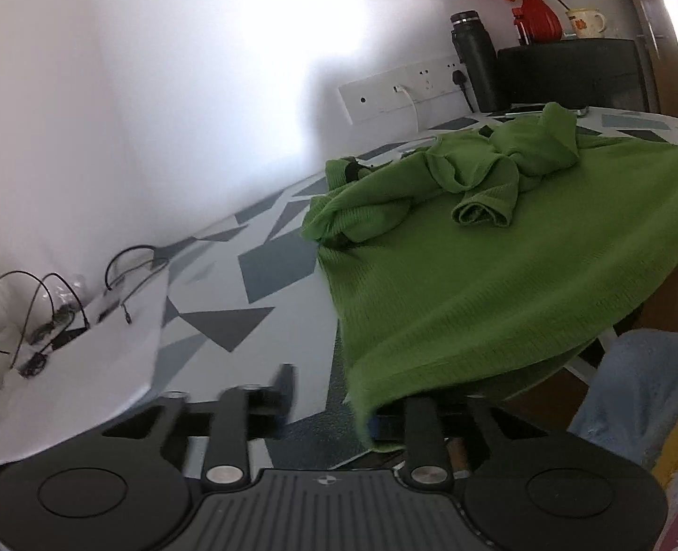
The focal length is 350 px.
Which lies at a shorter distance from the camera: point (295, 112) or point (354, 216)?
=> point (354, 216)
Which is nearer in depth, point (525, 213) or point (267, 3)?
=> point (525, 213)
Which has more distance from the camera: point (88, 312) or point (582, 318)?
=> point (88, 312)
Check: point (287, 168) nearer than 30 cm to camera? Reply YES or NO.
=> NO
What distance separates point (267, 3) from point (287, 168)?
=> 36.5 cm
